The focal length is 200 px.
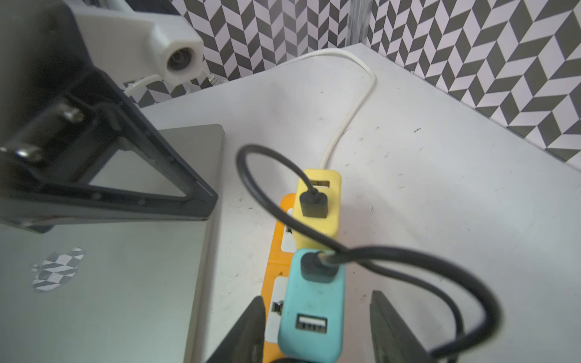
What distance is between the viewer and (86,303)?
145 millimetres

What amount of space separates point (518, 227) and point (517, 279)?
5.4 centimetres

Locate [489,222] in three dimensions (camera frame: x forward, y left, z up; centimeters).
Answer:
(19.8, -18.2, -3.1)

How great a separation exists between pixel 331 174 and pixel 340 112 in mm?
214

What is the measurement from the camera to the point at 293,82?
14.29 inches

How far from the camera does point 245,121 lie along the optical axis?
0.286 m

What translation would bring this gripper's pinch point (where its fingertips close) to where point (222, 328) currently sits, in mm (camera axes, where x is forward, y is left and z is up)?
(45, 60, -39)

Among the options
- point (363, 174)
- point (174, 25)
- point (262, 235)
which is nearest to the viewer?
point (174, 25)

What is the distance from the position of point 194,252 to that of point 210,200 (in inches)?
2.74

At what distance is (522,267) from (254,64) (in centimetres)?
46.2

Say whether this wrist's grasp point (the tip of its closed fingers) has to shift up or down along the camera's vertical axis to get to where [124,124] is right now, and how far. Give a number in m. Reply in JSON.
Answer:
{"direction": "up", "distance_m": 0.082}

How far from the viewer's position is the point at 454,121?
0.300 meters

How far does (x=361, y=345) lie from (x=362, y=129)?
23.0cm

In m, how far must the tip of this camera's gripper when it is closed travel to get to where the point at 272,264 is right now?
0.046

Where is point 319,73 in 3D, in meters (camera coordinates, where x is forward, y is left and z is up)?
(0.386, -0.033, 0.203)

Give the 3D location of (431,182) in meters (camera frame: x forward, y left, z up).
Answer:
(0.226, -0.144, 0.006)

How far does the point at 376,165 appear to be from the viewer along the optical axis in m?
0.239

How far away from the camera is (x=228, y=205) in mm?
200

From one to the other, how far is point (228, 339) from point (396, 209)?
183 millimetres

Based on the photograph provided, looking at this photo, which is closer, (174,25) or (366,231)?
(174,25)

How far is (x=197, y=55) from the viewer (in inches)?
5.77

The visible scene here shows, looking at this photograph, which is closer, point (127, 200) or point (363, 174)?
point (127, 200)

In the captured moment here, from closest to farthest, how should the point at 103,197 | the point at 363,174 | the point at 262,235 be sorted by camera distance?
the point at 103,197
the point at 262,235
the point at 363,174

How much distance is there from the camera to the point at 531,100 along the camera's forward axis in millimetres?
266

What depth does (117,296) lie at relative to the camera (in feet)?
0.485

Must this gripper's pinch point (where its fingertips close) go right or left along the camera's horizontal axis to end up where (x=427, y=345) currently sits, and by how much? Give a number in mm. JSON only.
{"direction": "right", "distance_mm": 81}

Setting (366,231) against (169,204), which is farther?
(366,231)
